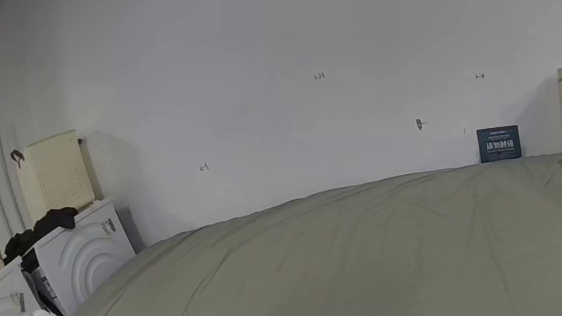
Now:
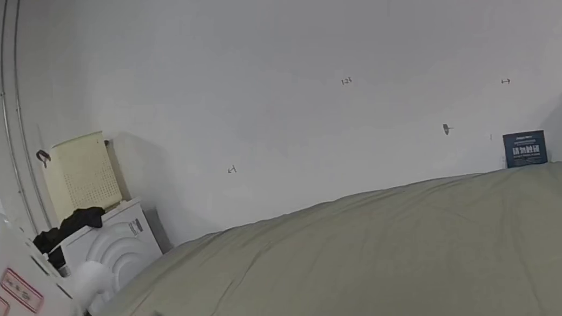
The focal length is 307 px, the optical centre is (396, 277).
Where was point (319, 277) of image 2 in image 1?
[289, 275]
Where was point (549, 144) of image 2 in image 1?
[523, 139]
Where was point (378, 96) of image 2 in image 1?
[351, 91]
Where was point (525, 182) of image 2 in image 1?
[498, 177]
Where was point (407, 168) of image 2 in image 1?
[379, 164]
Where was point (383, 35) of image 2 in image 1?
[357, 30]
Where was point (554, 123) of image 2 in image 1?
[529, 118]
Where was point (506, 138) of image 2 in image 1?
[480, 133]
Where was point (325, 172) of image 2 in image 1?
[297, 169]
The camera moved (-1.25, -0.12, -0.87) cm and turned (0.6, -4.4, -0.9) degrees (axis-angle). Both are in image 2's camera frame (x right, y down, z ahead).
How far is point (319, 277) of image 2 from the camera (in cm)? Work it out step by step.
In image 1: (289, 275)
Lens distortion: small
With the camera's turn undone = (289, 275) rotated by (-0.6, 4.4, 0.9) degrees = (315, 277)
Shift in x = 315 - 319 = -4 px, too small to triangulate
Depth ≈ 60.8 cm
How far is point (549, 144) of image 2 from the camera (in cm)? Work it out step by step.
In image 1: (523, 139)
Lens distortion: too large to triangulate
Depth ≈ 110.1 cm
